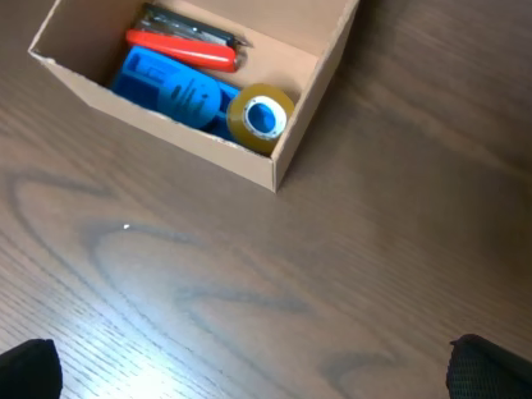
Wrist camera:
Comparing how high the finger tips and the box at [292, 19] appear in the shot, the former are lower.
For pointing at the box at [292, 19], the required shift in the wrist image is up.
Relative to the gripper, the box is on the right.
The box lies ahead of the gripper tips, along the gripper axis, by 12 in.
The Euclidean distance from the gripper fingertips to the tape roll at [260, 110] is 11 in.
